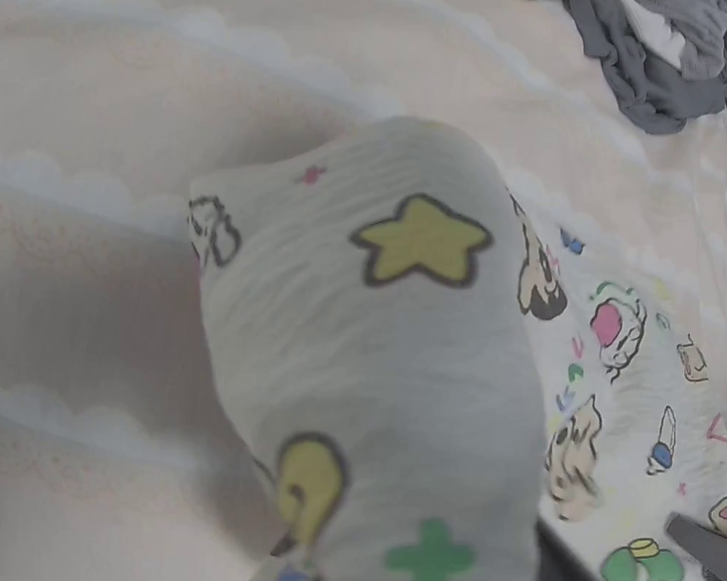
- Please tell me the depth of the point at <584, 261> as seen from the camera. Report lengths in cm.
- 19.7 cm
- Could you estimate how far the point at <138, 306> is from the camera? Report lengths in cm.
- 12.6 cm
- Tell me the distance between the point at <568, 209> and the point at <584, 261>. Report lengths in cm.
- 3.3 cm
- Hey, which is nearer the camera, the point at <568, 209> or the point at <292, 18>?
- The point at <292, 18>
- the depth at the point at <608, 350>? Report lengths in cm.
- 14.8 cm
